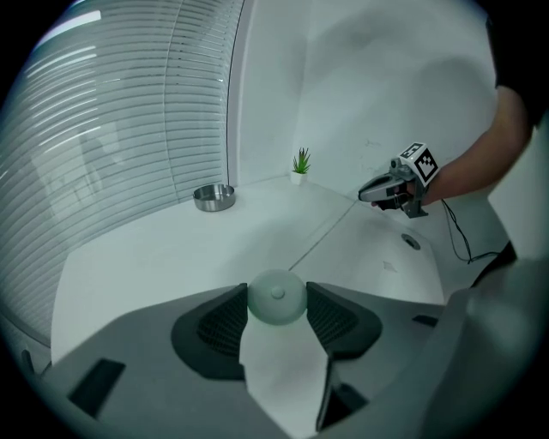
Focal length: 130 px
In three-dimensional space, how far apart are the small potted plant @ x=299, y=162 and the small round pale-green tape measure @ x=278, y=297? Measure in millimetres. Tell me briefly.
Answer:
About 461 mm apart.
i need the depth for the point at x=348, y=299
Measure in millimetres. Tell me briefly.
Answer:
Depth: 62 mm.
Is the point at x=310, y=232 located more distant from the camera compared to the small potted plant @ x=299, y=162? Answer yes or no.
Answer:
No.
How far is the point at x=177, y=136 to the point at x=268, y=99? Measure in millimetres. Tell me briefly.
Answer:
Estimated: 305 mm.
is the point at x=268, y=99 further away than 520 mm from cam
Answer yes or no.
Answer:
No.
